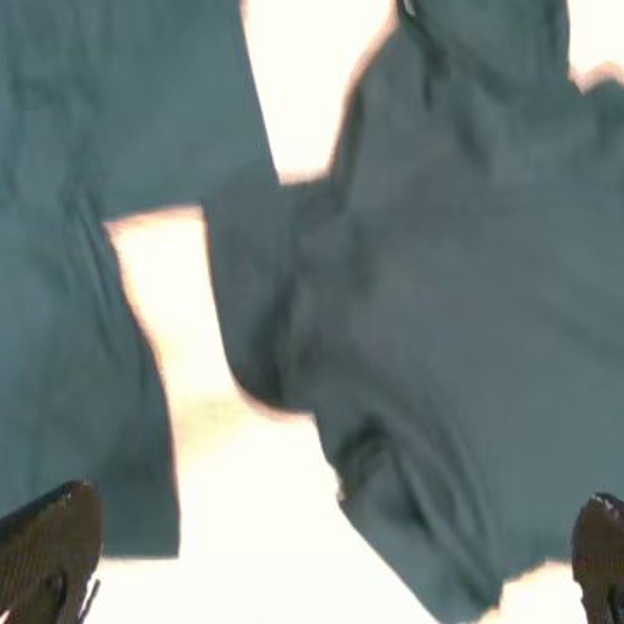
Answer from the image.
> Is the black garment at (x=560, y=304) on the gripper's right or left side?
right
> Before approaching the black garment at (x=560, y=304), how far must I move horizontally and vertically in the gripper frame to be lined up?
right: 17.4 cm, then down: 11.8 cm
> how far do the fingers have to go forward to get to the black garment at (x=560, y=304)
approx. 33.5 cm
